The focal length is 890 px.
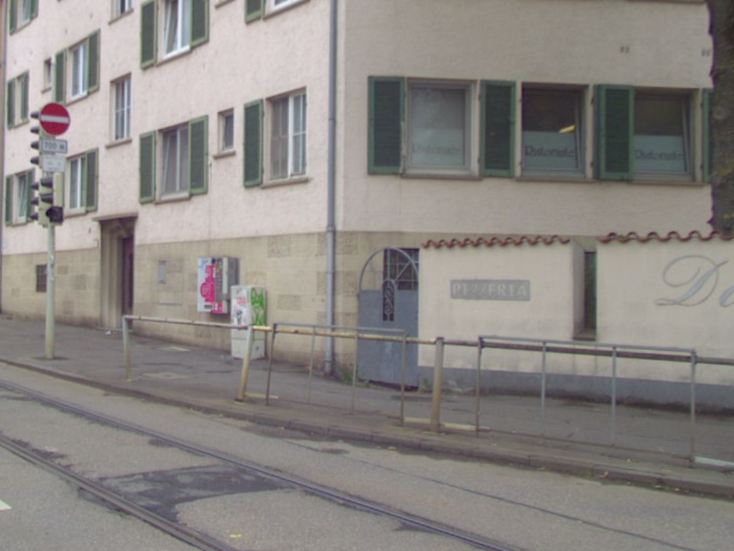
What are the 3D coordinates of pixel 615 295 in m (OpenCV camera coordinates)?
(2.84, 0.21, 11.33)

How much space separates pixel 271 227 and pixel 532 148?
446 centimetres

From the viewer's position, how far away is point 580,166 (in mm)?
15456

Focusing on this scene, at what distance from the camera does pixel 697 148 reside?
16.0 metres

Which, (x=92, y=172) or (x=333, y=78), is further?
(x=92, y=172)

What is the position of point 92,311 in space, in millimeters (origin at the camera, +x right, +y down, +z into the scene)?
(-6647, 880, 20949)

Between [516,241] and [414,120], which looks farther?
[414,120]

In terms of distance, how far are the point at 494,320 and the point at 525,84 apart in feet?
15.0

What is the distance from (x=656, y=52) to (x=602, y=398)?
22.5 ft

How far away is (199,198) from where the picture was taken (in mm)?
17270

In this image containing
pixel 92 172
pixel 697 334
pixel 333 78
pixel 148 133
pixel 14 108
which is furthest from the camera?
pixel 14 108

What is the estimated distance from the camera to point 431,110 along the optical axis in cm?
1484

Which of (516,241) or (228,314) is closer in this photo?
(516,241)

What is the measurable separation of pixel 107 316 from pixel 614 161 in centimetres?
1166

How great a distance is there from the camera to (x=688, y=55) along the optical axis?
1596cm

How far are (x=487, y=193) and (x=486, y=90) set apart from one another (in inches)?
63.4

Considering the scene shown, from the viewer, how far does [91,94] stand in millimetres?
21201

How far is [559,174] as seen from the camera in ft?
50.3

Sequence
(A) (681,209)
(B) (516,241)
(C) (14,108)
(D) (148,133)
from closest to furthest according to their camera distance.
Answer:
(B) (516,241)
(A) (681,209)
(D) (148,133)
(C) (14,108)

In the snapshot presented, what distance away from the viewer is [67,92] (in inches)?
887

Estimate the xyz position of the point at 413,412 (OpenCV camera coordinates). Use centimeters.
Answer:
(49, 154, 1066)

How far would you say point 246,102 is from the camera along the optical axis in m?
16.2

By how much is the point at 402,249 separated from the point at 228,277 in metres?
3.54
